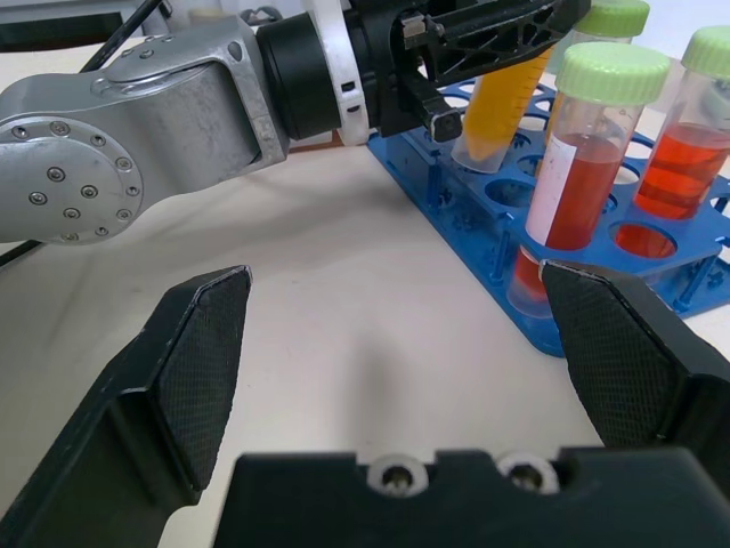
The distance between the lens and the surface at (318, 51) is 16.6 cm.
The surface at (607, 412) has a depth from the camera of 7.7 cm.
The distance of the surface at (33, 393) from the surface at (173, 399) is about 16.0 cm.
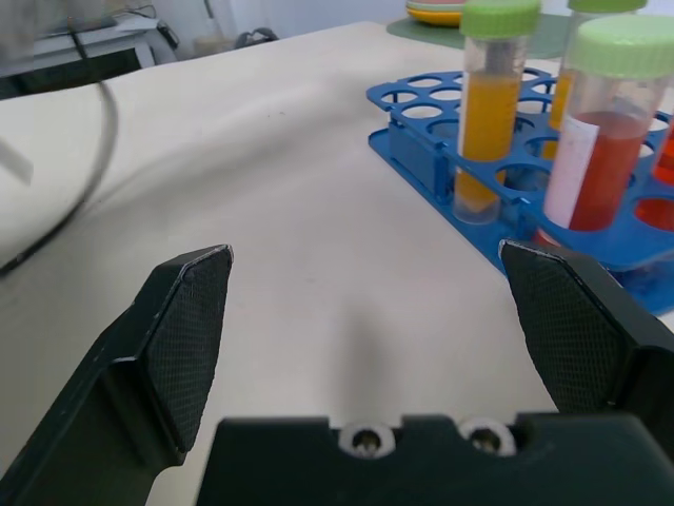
The distance between the lens and the surface at (576, 210) is 16.4 cm.
The surface at (44, 300) has a depth from the camera of 23.4 cm.
The distance of the surface at (600, 213) from the surface at (274, 331) is about 14.7 cm.
